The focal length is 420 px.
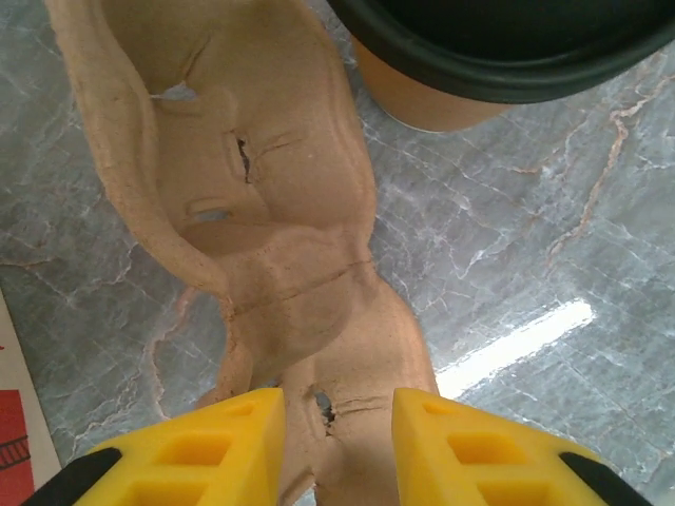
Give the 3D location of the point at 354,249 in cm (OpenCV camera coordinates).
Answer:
(0.8, -0.2, 15.1)

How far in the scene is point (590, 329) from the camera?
0.168 m

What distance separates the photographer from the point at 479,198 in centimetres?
16.9

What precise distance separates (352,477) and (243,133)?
0.134 meters

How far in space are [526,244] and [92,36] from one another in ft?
0.525

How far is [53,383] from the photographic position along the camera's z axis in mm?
183

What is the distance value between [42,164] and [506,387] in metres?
0.220

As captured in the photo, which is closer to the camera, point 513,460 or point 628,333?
point 513,460

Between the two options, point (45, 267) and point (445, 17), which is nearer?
point (445, 17)

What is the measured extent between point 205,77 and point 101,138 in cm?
7.0

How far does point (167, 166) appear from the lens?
5.94 inches

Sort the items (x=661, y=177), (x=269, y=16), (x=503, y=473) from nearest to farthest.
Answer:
1. (x=503, y=473)
2. (x=269, y=16)
3. (x=661, y=177)

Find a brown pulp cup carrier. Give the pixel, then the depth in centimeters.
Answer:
[274,211], 15.5 centimeters

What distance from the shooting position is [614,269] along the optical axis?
16.7 cm

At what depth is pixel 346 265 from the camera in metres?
0.147

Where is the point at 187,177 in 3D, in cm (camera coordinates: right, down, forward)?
(-5.4, -2.8, 15.3)

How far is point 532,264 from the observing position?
169 mm

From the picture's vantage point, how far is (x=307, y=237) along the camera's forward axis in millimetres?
135
